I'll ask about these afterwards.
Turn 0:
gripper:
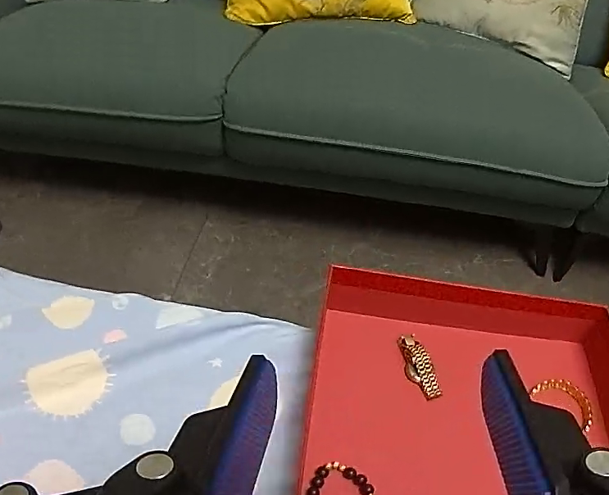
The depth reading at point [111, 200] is one thousand one hundred forty-nine millimetres.
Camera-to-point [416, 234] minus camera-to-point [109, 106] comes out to three hundred four millimetres.
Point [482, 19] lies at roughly one thousand forty-five millimetres from the camera.
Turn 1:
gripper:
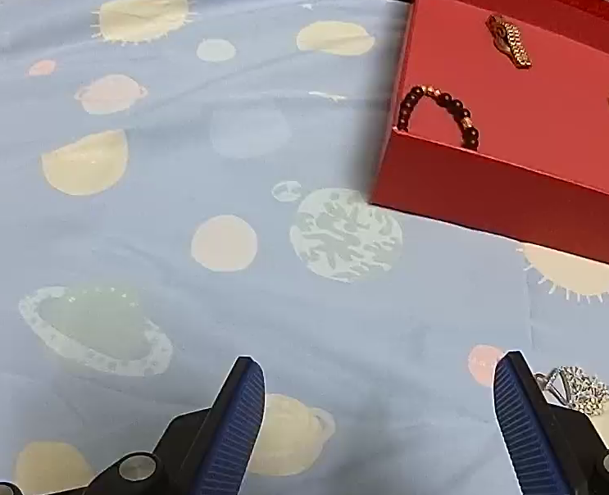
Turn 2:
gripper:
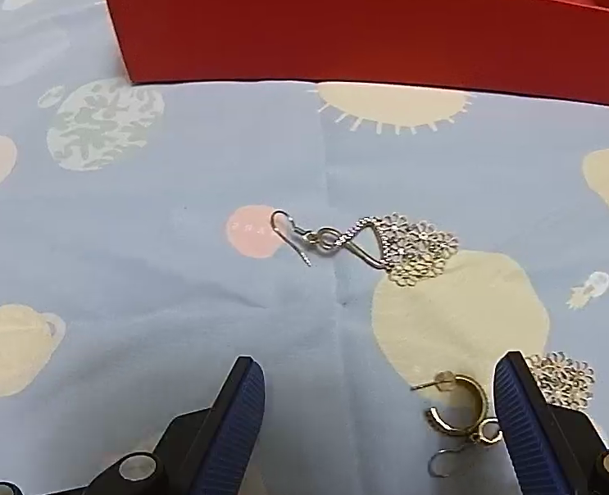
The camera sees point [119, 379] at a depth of one hundred thirty-nine millimetres.
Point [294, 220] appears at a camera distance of one hundred sixty-five millimetres.
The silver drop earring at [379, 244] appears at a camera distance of one hundred fifty-nine millimetres.
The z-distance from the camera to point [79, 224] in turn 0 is one thousand seventy-seven millimetres.
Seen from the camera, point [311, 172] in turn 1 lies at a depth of two hundred fifty-four millimetres.
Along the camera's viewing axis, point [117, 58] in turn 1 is two hundred ninety-two millimetres out.
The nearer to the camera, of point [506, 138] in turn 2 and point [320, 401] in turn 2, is point [320, 401] in turn 2.
